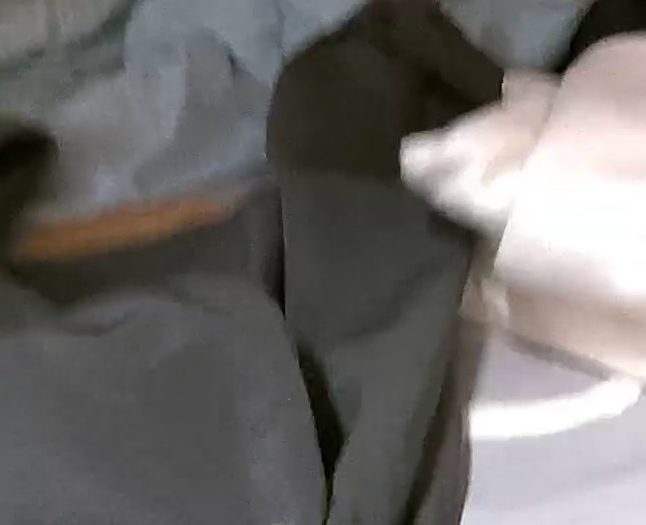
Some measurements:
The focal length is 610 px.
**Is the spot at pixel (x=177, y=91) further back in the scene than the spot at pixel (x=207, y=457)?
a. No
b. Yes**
b

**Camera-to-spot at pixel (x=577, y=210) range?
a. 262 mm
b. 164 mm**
b

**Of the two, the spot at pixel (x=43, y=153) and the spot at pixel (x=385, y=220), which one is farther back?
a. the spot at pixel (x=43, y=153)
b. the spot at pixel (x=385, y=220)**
a

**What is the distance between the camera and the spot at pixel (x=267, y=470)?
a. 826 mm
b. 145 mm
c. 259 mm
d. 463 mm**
b

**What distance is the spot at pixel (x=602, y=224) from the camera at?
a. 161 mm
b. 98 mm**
a

